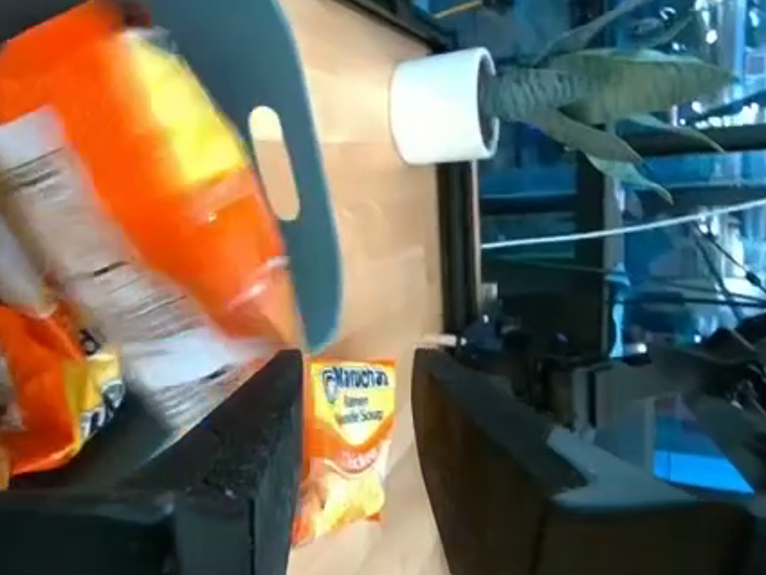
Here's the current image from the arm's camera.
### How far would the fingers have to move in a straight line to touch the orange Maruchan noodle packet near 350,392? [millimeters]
Around 268mm

